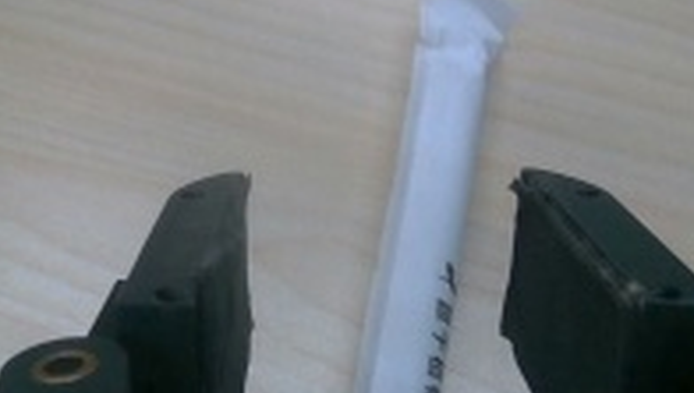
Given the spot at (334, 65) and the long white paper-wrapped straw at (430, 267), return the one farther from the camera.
The spot at (334, 65).

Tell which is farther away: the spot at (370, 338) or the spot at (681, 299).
The spot at (370, 338).

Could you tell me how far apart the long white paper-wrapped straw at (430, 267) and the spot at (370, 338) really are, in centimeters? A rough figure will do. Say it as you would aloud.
Two centimetres.

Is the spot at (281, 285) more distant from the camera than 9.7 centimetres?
Yep.

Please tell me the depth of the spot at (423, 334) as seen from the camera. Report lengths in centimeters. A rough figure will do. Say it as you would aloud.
Fifteen centimetres.

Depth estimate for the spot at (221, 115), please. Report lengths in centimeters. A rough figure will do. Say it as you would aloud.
Nineteen centimetres.

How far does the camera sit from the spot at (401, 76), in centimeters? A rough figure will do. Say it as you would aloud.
Twenty centimetres.

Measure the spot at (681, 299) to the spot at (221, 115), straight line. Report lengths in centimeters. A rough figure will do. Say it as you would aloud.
Thirteen centimetres.

